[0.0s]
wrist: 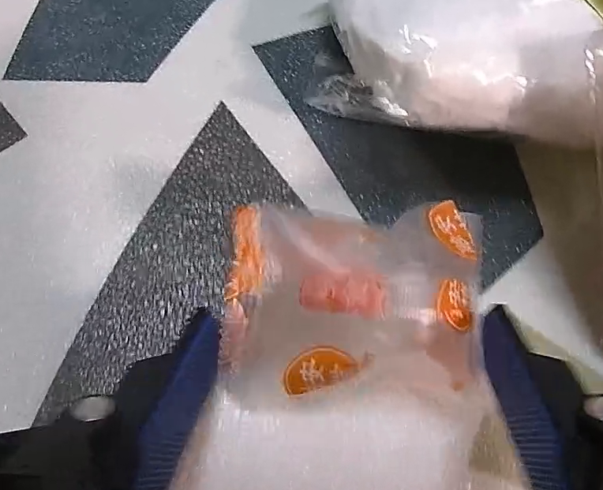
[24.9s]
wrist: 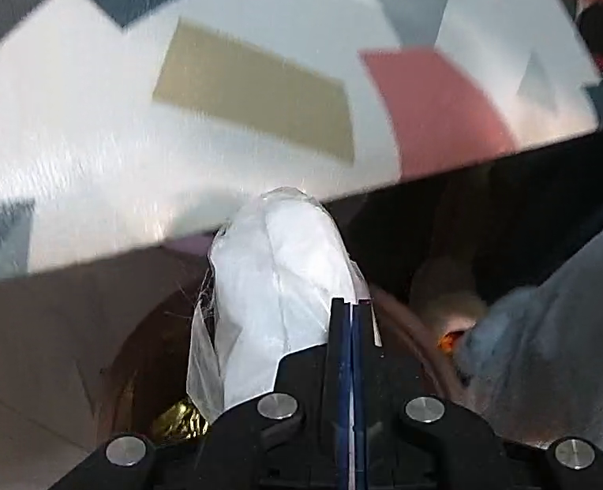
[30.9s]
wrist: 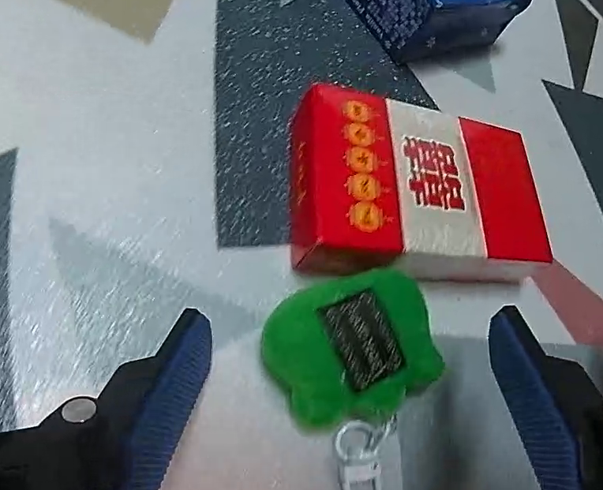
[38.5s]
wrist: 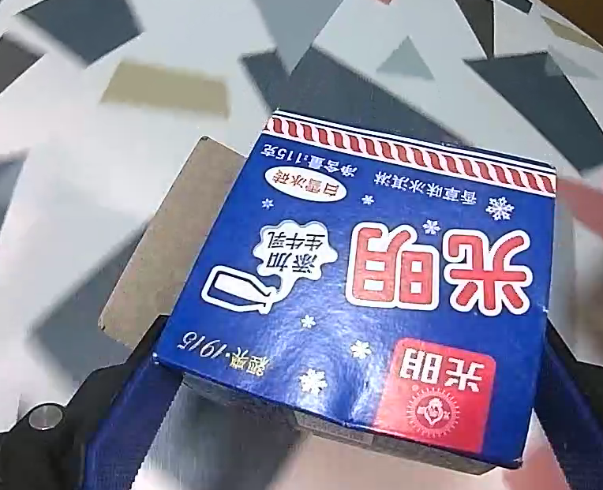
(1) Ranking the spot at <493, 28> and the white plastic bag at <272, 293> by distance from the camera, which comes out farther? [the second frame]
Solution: The spot at <493, 28> is the more distant one.
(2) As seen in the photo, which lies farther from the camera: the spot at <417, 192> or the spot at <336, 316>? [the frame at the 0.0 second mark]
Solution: The spot at <417, 192> is further away.
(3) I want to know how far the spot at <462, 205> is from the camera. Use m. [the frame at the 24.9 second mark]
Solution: Estimated at 0.848 meters.
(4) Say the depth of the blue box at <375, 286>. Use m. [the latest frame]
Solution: The blue box at <375, 286> sits about 0.110 meters away.
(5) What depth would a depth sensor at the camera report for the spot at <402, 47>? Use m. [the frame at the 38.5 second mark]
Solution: About 0.372 meters from the camera.
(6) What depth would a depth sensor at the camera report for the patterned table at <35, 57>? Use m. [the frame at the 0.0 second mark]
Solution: 0.168 meters.
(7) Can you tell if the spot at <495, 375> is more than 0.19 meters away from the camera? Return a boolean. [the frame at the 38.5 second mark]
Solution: False
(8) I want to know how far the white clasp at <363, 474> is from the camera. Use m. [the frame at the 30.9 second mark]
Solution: It's about 0.132 meters away.
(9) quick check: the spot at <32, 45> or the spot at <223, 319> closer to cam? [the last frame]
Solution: It's the spot at <223, 319>.
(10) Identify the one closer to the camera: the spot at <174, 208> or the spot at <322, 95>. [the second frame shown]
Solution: I'd say the spot at <174, 208>.
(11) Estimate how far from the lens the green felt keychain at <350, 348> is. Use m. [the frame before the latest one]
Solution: 0.124 meters.
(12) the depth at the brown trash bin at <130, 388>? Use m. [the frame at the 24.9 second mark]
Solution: The depth is 0.290 meters.
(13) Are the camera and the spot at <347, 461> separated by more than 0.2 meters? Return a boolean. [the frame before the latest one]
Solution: False
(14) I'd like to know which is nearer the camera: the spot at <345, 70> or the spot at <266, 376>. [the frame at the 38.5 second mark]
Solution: The spot at <266, 376>, it seems.
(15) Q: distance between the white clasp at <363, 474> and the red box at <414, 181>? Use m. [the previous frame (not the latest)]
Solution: That's roughly 0.091 meters.
